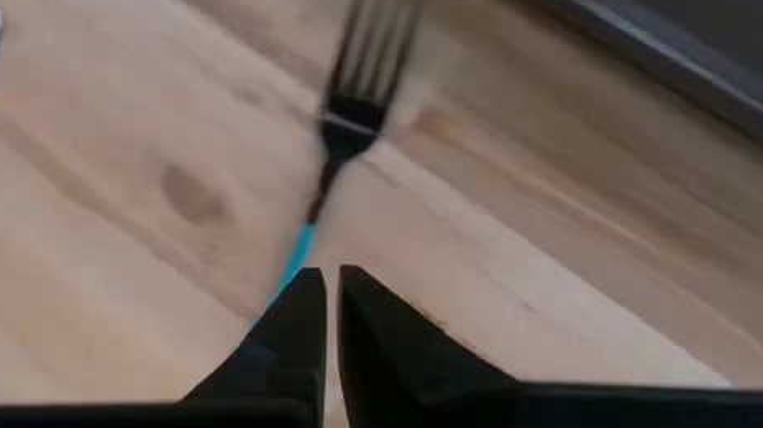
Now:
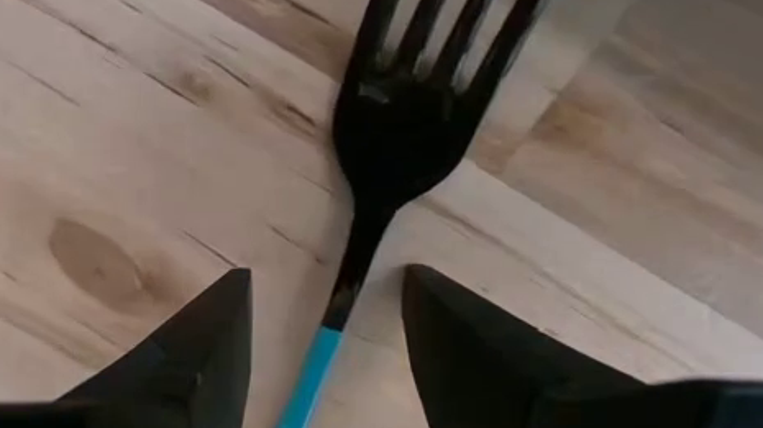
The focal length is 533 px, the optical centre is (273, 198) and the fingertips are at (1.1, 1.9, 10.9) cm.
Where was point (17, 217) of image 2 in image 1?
[144, 162]
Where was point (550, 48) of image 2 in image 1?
[418, 84]
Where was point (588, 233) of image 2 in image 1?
[446, 183]
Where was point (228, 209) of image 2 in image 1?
[263, 162]
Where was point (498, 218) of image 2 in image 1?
[399, 171]
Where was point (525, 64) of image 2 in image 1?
[406, 92]
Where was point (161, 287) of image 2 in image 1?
[221, 209]
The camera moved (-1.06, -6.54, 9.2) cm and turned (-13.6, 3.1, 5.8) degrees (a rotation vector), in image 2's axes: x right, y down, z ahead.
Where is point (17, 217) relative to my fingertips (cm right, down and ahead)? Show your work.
Same point in image 1: (144, 162)
Lens distortion: small
With the camera's turn undone = (144, 162) rotated by (13.6, -3.1, -5.8) degrees = (97, 45)
Disparity in y = 45 - 217 = -172 px
Pixels from centre = 45 - 198 = -153 px
Depth = (focal length · move down - pixels from centre · move ahead) / disparity = (533 · (-6.54) - (-153) · 9.2) / (-172) = (-3485.82 - (-1407.6)) / (-172) = -2078.22 / (-172) = 12.1 cm
Right of the camera = (x - centre x) · depth / focal length = (17 - 273) · 12.1 / 533 = -5.8 cm
Down from the camera = (y - centre y) · depth / focal length = (217 - 198) · 12.1 / 533 = 0.4 cm
From the fingertips = (right, down, depth) - fingertips = (-5.8, 0.4, 12.1) - (1.1, 1.9, 10.9) = (-6.9, -1.5, 1.2) cm
If I closed now, would that point be between the fingertips? no
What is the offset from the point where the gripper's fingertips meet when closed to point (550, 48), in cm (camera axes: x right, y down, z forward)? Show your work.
Same point in image 1: (418, 84)
Lens distortion: small
With the camera's turn undone = (418, 84) rotated by (13.6, -3.1, -5.8) degrees = (379, -70)
Disparity in x = 379 - 550 = -171 px
Pixels from centre = 379 - 273 = 106 px
Depth = (focal length · move right - pixels from centre · move ahead) / disparity = (533 · (-1.06) - 106 · 9.2) / (-171) = (-564.98 - 975.2) / (-171) = -1540.18 / (-171) = 9.0 cm
Right of the camera = (x - centre x) · depth / focal length = (550 - 273) · 9.0 / 533 = 4.7 cm
Down from the camera = (y - centre y) · depth / focal length = (48 - 198) · 9.0 / 533 = -2.5 cm
From the fingertips = (right, down, depth) - fingertips = (4.7, -2.5, 9.0) - (1.1, 1.9, 10.9) = (3.6, -4.4, -1.9) cm
If I closed now, would that point be between the fingertips? no
